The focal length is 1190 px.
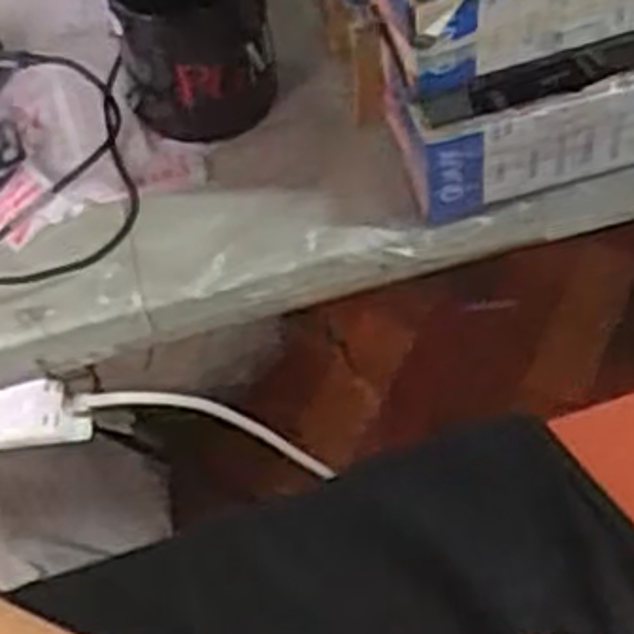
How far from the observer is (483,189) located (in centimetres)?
58.8

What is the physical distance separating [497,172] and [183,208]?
0.579ft

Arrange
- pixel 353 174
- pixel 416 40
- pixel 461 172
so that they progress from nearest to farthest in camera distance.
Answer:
pixel 416 40
pixel 461 172
pixel 353 174

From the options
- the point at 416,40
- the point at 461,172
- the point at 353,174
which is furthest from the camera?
the point at 353,174

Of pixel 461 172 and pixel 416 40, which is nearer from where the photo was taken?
pixel 416 40

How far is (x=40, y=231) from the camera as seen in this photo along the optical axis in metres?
0.64

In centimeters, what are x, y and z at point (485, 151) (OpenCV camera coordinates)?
(8.2, -8.0, 56.7)

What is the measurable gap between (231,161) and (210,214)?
3.2cm

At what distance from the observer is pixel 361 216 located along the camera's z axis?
0.62 metres

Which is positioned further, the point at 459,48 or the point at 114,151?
the point at 114,151

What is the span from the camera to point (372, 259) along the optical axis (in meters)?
0.62

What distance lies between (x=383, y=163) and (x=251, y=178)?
7.6 cm

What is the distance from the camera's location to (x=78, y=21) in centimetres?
71.4

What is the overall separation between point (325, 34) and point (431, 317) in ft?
2.73

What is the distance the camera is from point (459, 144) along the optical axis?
547mm

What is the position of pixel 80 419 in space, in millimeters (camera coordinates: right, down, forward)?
(-134, 58, 692)

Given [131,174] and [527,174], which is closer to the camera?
[527,174]

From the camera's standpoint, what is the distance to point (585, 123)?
564mm

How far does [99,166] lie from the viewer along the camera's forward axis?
65.0 cm

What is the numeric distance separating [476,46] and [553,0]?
0.131ft

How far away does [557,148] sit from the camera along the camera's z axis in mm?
571

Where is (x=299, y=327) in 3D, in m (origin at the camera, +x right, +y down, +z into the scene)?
(-0.022, 0.012, 1.486)

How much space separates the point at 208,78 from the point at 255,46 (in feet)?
0.10
